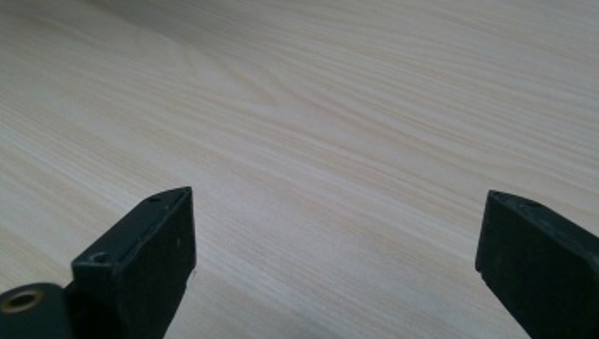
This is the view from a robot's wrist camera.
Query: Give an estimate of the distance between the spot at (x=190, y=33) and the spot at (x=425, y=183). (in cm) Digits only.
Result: 18.9
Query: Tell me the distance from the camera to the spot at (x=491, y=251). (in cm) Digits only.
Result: 7.8
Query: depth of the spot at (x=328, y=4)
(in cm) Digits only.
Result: 31.0
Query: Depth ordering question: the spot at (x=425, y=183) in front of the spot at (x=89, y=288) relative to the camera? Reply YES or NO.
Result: NO
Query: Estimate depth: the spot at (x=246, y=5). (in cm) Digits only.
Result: 29.4
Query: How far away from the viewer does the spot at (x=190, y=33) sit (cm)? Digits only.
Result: 26.1
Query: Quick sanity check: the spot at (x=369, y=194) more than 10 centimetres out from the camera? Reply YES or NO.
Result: YES
